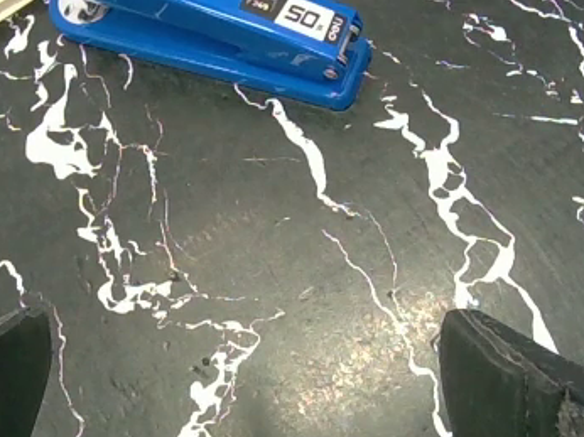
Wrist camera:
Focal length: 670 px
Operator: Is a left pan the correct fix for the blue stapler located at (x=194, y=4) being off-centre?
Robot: yes
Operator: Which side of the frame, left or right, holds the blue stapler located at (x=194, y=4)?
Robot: left
